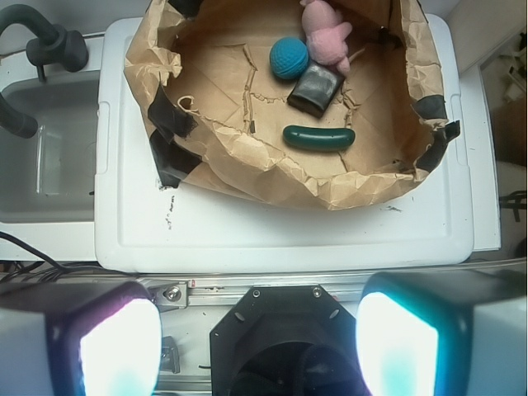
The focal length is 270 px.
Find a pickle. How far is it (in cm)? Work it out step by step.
Location: (319, 137)
Edges: (283, 137), (353, 141)
Span in the image = √((353 - 283)² + (141 - 137)²) = 70 px
Real span ≈ 7.1 cm
Distance from the camera = focal length · real span / span in the image = 270 · 7.1 / 70 = 27.4 cm
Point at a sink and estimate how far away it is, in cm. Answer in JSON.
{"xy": [45, 148], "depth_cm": 32.7}
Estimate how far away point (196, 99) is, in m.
0.301
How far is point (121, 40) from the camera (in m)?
0.313
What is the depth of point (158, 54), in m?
0.204
